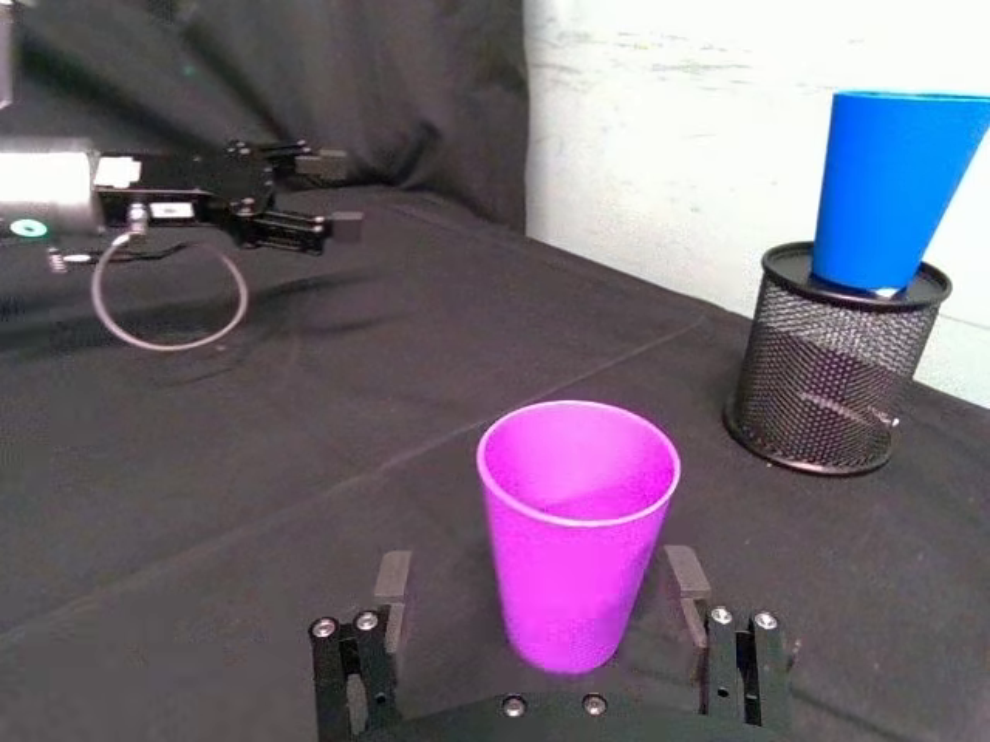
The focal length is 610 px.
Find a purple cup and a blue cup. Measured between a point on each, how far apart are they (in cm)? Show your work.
Purple cup: at (579, 475), depth ≈ 23.1 cm
Blue cup: at (902, 147), depth ≈ 24.6 cm
Difference in the image plane ≈ 18.7 cm
Depth difference = 24.6 − 23.1 = 1.5 cm
Straight-line distance = √(difference in the image plane² + depth difference²) = √(18.7² + 1.5²) = 18.8 cm
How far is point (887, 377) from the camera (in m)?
0.285
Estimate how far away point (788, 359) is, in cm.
29.9
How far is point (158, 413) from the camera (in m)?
0.357
